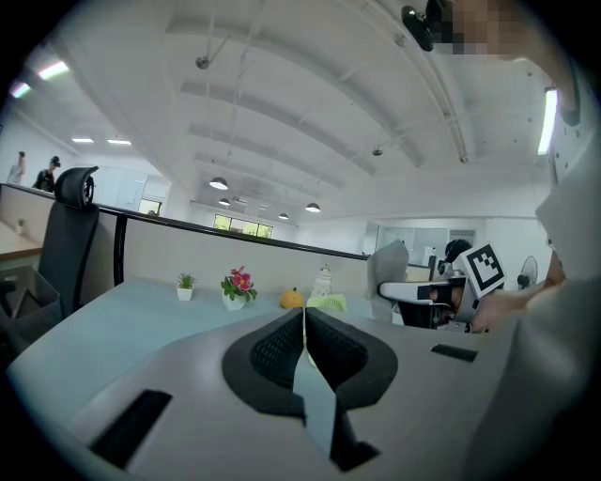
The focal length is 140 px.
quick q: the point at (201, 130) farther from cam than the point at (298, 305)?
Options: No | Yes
Yes

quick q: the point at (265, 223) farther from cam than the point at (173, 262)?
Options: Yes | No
Yes

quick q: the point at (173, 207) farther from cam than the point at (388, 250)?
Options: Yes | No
Yes

